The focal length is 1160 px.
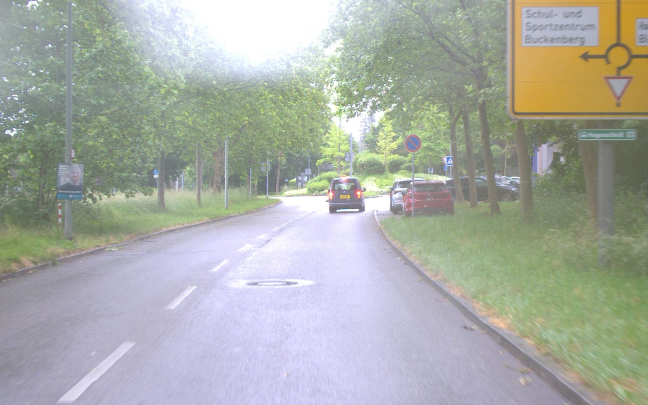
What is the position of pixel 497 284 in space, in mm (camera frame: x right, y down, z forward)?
(2265, 1097, 14872)

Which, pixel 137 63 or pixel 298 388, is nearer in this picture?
pixel 298 388

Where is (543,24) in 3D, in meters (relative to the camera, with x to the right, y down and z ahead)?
(2.89, -2.25, 15.07)

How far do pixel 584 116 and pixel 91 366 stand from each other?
26.1 ft

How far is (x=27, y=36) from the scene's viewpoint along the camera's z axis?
31.9 m

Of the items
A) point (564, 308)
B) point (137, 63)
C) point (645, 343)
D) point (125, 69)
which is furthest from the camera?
point (137, 63)

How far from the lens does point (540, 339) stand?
10.1m

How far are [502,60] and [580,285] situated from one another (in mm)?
3388

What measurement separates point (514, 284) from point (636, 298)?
1.86 meters

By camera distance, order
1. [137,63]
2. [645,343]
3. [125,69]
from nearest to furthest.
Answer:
[645,343]
[125,69]
[137,63]

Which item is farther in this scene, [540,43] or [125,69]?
[125,69]

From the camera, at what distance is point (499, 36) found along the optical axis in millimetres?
15223

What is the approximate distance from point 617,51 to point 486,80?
172 centimetres

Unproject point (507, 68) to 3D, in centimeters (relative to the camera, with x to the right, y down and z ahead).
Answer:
(244, -170, 1525)

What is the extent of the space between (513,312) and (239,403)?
4.59 m

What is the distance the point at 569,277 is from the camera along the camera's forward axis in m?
14.6

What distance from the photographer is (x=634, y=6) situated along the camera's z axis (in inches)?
588

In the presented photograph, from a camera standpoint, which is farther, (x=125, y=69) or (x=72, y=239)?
(x=125, y=69)

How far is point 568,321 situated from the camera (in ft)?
34.4

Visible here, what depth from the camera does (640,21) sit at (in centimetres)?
1502

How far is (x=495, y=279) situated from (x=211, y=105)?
124 feet

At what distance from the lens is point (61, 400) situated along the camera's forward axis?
26.8ft

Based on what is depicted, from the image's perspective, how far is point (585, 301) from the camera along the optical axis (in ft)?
40.0
